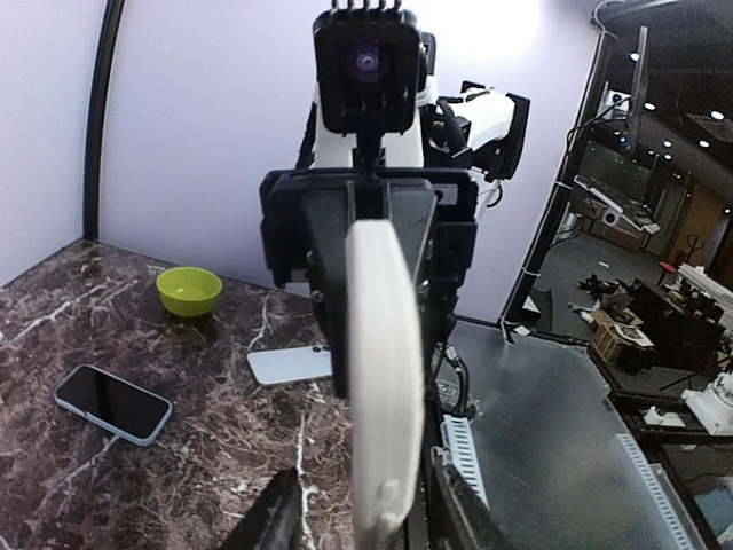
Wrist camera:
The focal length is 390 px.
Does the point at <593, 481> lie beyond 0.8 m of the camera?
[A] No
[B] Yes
[A] No
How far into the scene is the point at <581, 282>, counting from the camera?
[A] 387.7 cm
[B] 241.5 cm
[A] 387.7 cm
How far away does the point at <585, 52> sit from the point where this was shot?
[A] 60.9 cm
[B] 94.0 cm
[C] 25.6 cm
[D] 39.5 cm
[A] 60.9 cm
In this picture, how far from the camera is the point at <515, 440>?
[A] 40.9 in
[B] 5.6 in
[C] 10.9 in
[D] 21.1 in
[D] 21.1 in
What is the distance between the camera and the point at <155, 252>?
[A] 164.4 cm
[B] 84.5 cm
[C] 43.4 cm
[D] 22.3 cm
[B] 84.5 cm
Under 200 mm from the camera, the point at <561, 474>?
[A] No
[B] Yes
[A] No
